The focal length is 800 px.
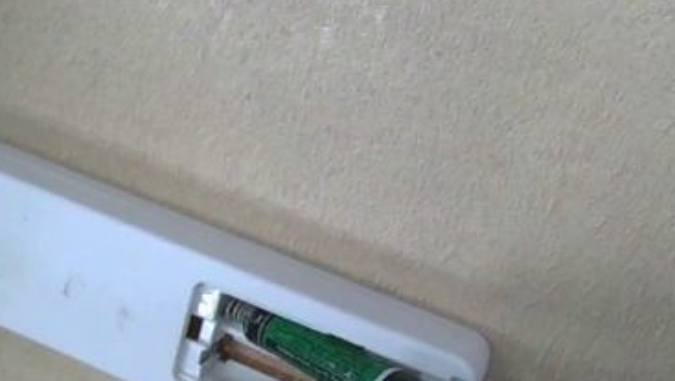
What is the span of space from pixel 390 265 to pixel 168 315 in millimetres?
49

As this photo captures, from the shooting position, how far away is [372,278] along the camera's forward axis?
0.177 metres

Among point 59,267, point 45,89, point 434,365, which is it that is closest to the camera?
point 434,365

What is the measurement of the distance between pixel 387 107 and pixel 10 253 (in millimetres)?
88

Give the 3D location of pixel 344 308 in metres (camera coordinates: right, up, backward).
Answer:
(0.002, -0.024, -0.163)

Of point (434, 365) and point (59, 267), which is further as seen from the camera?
point (59, 267)

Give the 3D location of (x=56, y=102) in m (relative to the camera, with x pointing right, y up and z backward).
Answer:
(-0.066, 0.020, -0.198)

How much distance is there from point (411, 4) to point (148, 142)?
69mm

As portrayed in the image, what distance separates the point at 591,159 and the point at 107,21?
112 millimetres

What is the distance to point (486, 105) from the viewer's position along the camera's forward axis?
16.4 cm

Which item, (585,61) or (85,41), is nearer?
(585,61)

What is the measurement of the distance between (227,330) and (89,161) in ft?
0.188

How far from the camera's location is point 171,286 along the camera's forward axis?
0.170 m

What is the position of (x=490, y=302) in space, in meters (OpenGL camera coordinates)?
(0.033, -0.024, -0.169)

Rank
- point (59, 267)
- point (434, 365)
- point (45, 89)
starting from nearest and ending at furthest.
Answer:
point (434, 365), point (59, 267), point (45, 89)

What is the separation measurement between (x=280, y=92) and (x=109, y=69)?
0.138ft

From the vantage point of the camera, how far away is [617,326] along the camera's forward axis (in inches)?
6.33

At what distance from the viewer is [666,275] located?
156mm

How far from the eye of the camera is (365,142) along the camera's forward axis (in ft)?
0.571

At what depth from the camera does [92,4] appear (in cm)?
19.1

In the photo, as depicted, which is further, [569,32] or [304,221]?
[304,221]

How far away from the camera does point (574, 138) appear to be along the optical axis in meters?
0.159

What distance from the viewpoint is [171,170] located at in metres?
0.190
